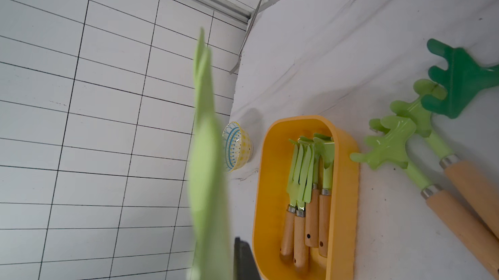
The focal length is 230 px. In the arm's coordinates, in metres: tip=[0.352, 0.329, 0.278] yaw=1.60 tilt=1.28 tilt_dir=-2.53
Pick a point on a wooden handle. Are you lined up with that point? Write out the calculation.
Wooden handle: pixel (469, 236)
Going straight down, the gripper lands at: (476, 253)
Error right in the image ≈ -0.001 m
Error up in the image ≈ 0.013 m
Image right, in the arm's axes = (cos(yaw), sin(yaw)) = (cos(1.60), sin(1.60)) = (-0.029, 1.000)
Image up, in the arm's axes = (-sin(yaw), cos(yaw)) = (-1.000, -0.029)
Move = error right × image right + error up × image up = -0.001 × (-0.029, 1.000) + 0.013 × (-1.000, -0.029) = (-0.013, -0.001) m
New position = tip + move = (0.352, 0.329) + (-0.013, -0.001) = (0.339, 0.328) m
Length of the move = √((-0.013)² + (-0.001)²) = 0.013 m
Lined up (within 0.02 m)? 0.013 < 0.02, so yes
